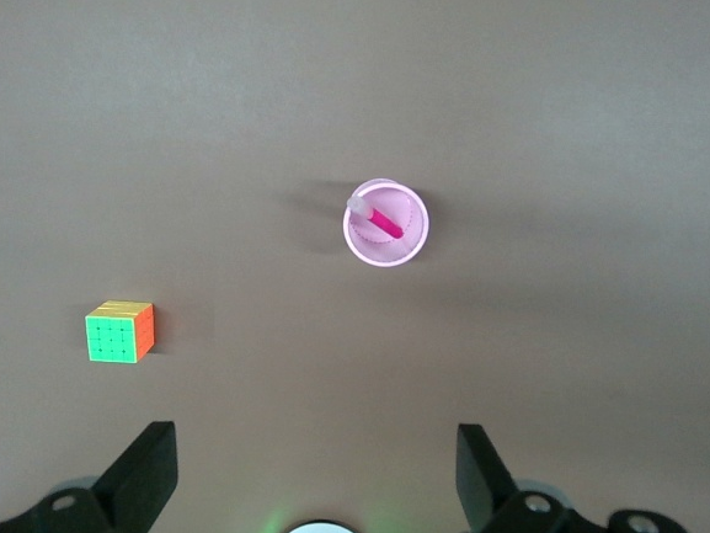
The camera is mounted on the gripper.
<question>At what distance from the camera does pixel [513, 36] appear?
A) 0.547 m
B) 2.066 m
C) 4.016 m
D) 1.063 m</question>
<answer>A) 0.547 m</answer>
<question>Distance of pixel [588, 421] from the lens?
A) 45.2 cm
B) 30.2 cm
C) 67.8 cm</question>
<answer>C) 67.8 cm</answer>
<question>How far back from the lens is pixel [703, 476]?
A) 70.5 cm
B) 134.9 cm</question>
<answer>A) 70.5 cm</answer>
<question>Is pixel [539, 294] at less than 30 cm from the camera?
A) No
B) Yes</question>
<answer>A) No</answer>
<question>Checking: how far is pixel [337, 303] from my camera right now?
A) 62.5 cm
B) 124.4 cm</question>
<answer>A) 62.5 cm</answer>
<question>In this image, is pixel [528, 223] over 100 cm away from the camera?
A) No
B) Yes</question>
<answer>A) No</answer>
